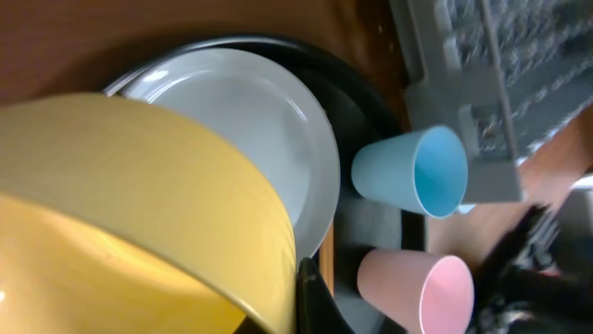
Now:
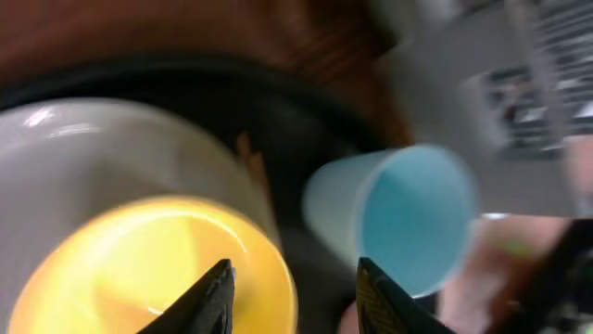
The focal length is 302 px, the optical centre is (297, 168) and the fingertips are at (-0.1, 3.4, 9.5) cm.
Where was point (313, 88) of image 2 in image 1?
[366, 85]
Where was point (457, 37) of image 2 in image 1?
[460, 81]
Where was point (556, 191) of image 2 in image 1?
[506, 185]
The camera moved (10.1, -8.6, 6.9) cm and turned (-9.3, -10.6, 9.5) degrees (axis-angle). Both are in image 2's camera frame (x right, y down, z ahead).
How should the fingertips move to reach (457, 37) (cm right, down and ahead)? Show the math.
Match in image 1: (460, 81)
Lens distortion: small
Corrected for the turn = (460, 81) rotated by (9.3, 10.6, -9.5) degrees = (532, -29)
Parallax in x = 532 - 457 = 75 px
Pixels from centre = 532 - 297 = 235 px
Depth = (focal length × move right - pixels from centre × move ahead) / parallax = (302 × 10.1 - 235 × 6.9) / 75 = (3050.2 - 1621.5) / 75 = 1428.7 / 75 = 19.0 cm
Right of the camera = (x - centre x) × depth / focal length = (457 - 297) × 19.0 / 302 = 10.1 cm
Down from the camera = (y - centre y) × depth / focal length = (37 - 168) × 19.0 / 302 = -8.2 cm
Offset = (right, down, depth) - fingertips = (10.1, -8.2, 19.0) - (-0.1, 3.4, 9.5) = (10.2, -11.6, 9.5) cm
If I closed now, would that point be between the fingertips? no
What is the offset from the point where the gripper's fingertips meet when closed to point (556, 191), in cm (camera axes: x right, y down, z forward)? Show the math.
Match in image 1: (506, 185)
Lens distortion: small
Corrected for the turn = (506, 185) rotated by (9.3, 10.6, -9.5) degrees = (602, 88)
Parallax in y = 88 - 191 = -103 px
Pixels from centre = 88 - 168 = -80 px
Depth = (focal length × move down - pixels from centre × move ahead) / parallax = (302 × (-8.6) - (-80) × 6.9) / (-103) = (-2597.2 - (-552)) / (-103) = -2045.2 / (-103) = 19.9 cm
Right of the camera ≈ 17.3 cm
Down from the camera ≈ 1.5 cm
Offset = (right, down, depth) - fingertips = (17.3, 1.5, 19.9) - (-0.1, 3.4, 9.5) = (17.4, -1.9, 10.4) cm
If I closed now, would that point be between the fingertips? no
